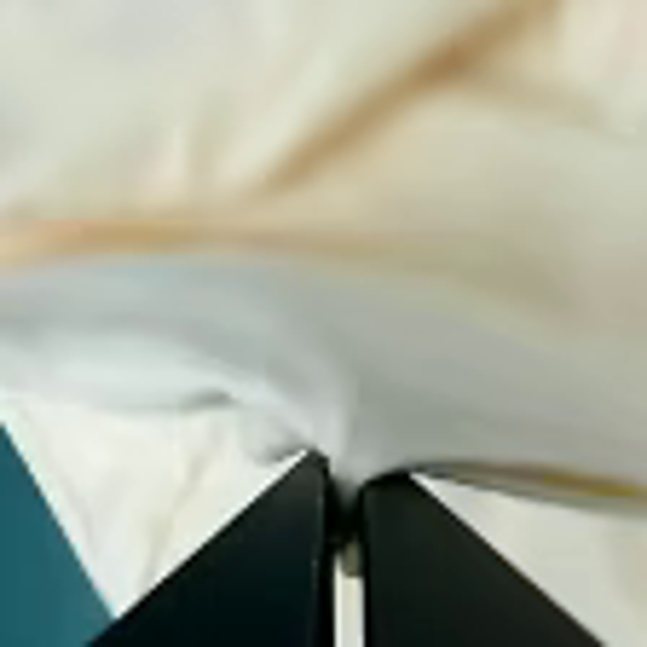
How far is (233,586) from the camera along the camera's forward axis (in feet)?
0.411

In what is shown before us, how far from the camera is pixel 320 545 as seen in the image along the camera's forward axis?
13.8cm

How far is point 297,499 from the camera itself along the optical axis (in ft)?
0.486

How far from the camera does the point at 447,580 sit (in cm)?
12.6

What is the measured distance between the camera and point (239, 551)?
13.4 centimetres

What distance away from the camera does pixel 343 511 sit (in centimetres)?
15.3

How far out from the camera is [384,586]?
5.15 inches
